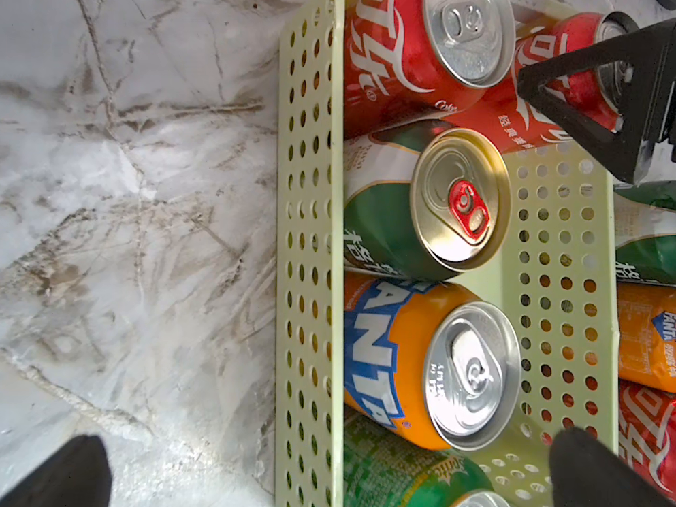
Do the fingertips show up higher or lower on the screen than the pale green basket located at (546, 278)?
lower
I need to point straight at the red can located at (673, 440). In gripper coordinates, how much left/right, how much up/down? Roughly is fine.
right: 21 centimetres, down: 17 centimetres
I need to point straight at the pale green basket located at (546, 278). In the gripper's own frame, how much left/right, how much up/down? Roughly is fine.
right: 16 centimetres, down: 11 centimetres
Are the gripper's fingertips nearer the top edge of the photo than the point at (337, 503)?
yes
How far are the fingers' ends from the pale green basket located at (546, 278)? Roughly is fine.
about 28 centimetres
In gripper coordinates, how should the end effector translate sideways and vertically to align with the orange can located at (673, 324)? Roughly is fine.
right: 21 centimetres, down: 11 centimetres
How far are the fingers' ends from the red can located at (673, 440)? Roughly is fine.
about 30 centimetres
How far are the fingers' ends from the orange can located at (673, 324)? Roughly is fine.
about 28 centimetres
